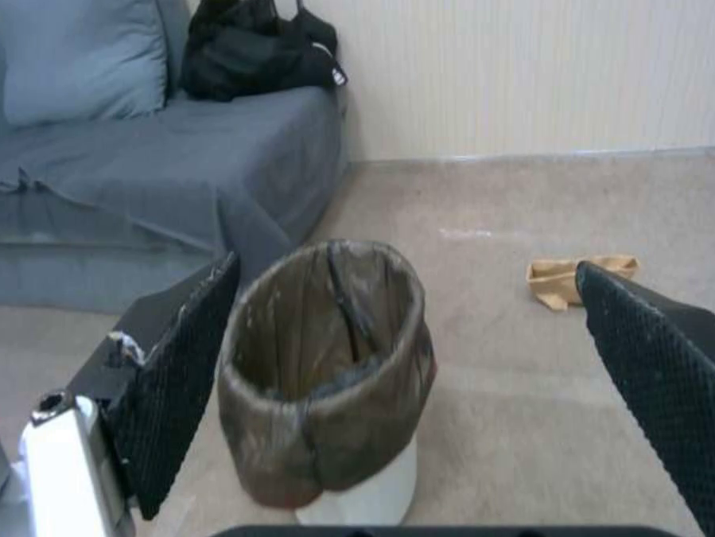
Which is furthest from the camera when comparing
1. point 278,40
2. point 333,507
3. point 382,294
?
point 278,40

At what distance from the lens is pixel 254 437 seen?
39.7cm

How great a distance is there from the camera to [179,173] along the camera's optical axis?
816 millimetres

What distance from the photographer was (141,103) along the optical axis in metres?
1.268

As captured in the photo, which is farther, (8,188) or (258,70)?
(258,70)

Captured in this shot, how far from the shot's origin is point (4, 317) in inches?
44.24

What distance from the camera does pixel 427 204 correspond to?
119.4 cm

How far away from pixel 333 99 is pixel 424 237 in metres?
0.460

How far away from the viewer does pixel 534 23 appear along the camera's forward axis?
117.2 cm

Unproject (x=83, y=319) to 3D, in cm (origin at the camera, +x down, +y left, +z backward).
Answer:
(10.4, 74.2, -105.0)

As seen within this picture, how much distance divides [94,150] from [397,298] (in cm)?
92.4

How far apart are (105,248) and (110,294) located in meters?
0.119

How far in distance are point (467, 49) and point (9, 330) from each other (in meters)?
1.479

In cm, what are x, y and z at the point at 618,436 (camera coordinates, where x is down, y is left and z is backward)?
(19.4, -40.2, -58.9)

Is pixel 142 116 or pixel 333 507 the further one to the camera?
pixel 142 116

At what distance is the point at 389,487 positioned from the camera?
486 millimetres

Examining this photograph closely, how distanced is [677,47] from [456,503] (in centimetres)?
119.1

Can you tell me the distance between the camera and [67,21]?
1.231 meters

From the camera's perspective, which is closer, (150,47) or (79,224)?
(79,224)

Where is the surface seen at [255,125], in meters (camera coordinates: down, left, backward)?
(-0.268, 0.253, -0.976)

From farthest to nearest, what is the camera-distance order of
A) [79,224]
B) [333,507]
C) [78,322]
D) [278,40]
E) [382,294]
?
[278,40]
[78,322]
[79,224]
[382,294]
[333,507]

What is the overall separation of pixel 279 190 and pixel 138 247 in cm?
33.5

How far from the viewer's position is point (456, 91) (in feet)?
4.301
